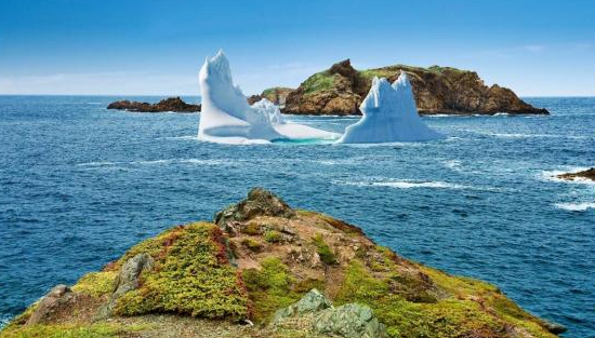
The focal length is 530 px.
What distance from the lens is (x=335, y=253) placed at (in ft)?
67.3

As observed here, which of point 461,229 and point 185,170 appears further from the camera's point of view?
point 185,170

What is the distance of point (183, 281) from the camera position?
16464 mm

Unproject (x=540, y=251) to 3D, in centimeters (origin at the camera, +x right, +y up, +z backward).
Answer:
(1583, -536, -3444)

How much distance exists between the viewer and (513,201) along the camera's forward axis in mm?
48263

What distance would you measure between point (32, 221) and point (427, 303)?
35286 millimetres

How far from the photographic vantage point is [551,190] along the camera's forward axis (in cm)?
5269

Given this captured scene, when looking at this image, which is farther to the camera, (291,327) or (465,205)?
(465,205)

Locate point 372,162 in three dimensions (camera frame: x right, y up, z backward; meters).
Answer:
(10.13, 0.87, -71.44)

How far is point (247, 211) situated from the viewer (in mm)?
24119

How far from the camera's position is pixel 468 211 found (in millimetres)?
44757

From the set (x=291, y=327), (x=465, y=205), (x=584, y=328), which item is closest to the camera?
(x=291, y=327)

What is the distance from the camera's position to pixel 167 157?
77.2 meters

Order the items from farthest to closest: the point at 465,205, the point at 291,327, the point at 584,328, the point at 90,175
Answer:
the point at 90,175
the point at 465,205
the point at 584,328
the point at 291,327

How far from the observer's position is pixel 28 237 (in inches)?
1513

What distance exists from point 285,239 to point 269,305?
14.1 ft

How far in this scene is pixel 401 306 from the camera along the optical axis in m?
17.0

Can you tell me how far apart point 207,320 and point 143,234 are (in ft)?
82.1

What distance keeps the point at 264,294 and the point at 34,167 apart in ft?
199

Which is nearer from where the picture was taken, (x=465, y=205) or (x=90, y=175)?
(x=465, y=205)

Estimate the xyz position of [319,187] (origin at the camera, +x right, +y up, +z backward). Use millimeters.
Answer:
(2283, -1886, -54611)

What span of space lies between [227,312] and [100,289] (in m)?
5.33

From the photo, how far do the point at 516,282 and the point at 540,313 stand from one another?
383cm
